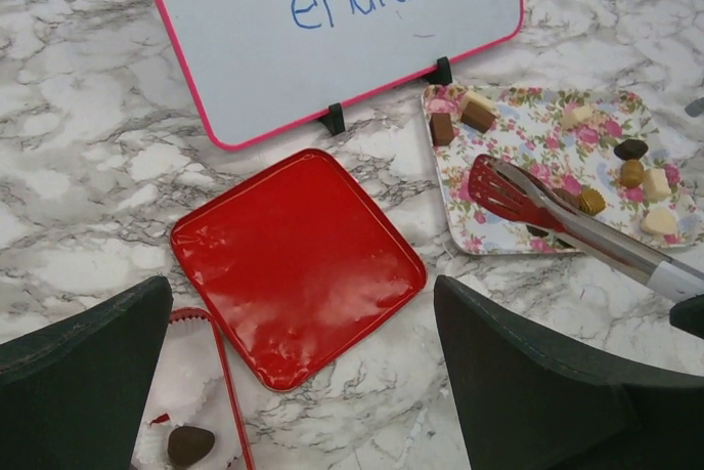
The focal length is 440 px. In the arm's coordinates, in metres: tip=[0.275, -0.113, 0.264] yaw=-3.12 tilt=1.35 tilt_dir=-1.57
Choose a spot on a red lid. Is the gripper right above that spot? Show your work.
Red lid: at (301, 265)
Where the gripper would land: (274, 387)
Gap right in the image ≈ 0.019 m
Gap up in the image ≈ 0.109 m
Image right, in the arm's axes = (cos(yaw), sin(yaw)) = (cos(-3.12), sin(-3.12)) = (-1.000, -0.022)
Image up, in the arm's axes = (-sin(yaw), cos(yaw)) = (0.022, -1.000)
Move = gap right × image right + gap up × image up = 0.019 × (-1.000, -0.022) + 0.109 × (0.022, -1.000) = (-0.017, -0.109) m
Target = tip + move = (0.275, -0.113) + (-0.017, -0.109) = (0.258, -0.222) m
Distance to move = √((-0.017)² + (-0.109)²) = 0.110 m
Lined up (within 0.02 m)? 0.110 ≥ 0.02, so no
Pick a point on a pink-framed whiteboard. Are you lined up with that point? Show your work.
Pink-framed whiteboard: at (292, 47)
Where the gripper would land: (274, 387)
Gap right in the image ≈ 0.001 m
Gap up in the image ≈ 0.301 m
Image right, in the arm's axes = (cos(yaw), sin(yaw)) = (cos(-3.12), sin(-3.12)) = (-1.000, -0.022)
Image up, in the arm's axes = (-sin(yaw), cos(yaw)) = (0.022, -1.000)
Move = gap right × image right + gap up × image up = 0.001 × (-1.000, -0.022) + 0.301 × (0.022, -1.000) = (0.006, -0.301) m
Target = tip + move = (0.275, -0.113) + (0.006, -0.301) = (0.281, -0.414) m
Distance to move = √(0.006² + (-0.301)²) = 0.301 m
Lined up (within 0.02 m)? 0.301 ≥ 0.02, so no
